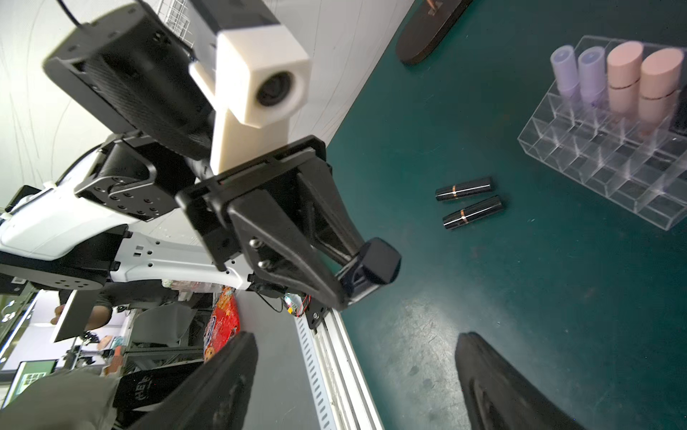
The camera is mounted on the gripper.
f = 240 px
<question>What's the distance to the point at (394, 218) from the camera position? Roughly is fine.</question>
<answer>~44 cm</answer>
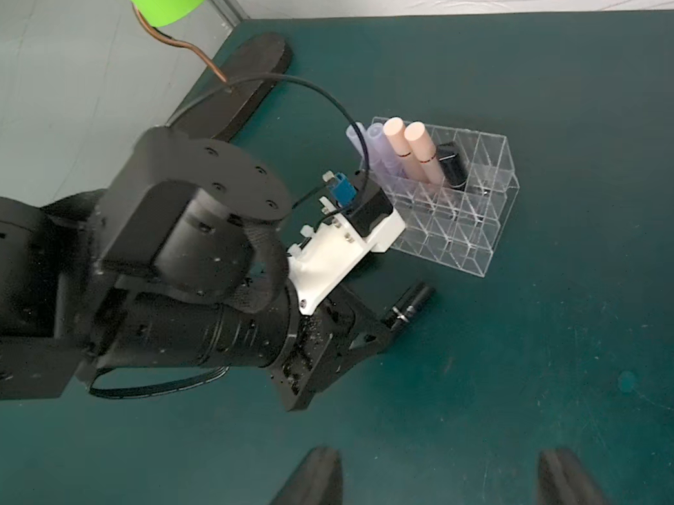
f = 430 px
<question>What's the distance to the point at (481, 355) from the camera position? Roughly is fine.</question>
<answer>~36 cm</answer>
